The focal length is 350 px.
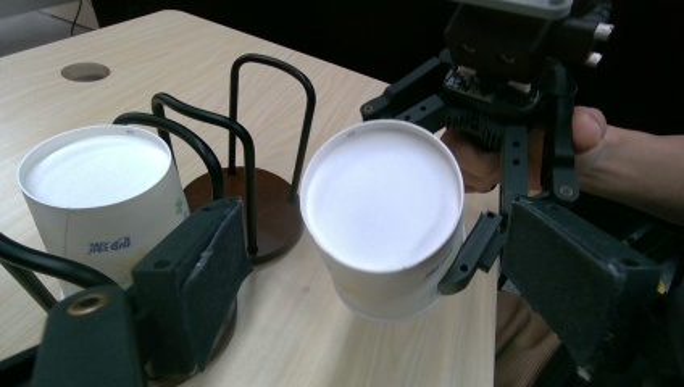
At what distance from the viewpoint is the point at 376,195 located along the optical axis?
115mm

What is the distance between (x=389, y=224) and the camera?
0.360 ft

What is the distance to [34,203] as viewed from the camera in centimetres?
12.7

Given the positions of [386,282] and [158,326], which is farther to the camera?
[386,282]

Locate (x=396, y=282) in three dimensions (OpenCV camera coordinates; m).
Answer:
(0.017, 0.028, 0.110)

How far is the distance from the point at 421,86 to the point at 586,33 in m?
0.079

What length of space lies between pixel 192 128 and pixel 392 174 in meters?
0.329

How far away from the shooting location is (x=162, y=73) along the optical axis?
45.0 cm

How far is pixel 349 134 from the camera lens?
122 mm

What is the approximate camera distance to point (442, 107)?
0.186 m

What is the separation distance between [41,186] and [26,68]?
0.392 meters

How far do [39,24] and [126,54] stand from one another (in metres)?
1.665

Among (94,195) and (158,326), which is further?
(94,195)

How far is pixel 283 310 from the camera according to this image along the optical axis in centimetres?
25.5

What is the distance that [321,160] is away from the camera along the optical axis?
0.121 meters

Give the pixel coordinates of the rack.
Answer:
(242, 121)

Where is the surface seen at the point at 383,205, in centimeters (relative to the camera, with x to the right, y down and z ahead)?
(1.3, 0.4, 11.3)

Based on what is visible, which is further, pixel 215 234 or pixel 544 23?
pixel 544 23
